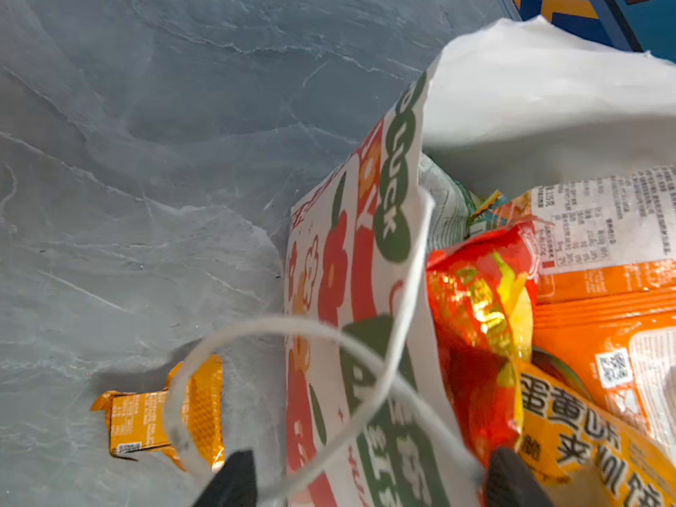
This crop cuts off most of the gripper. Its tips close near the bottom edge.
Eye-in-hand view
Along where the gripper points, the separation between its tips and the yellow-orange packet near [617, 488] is 19 mm.
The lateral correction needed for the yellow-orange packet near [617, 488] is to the right.
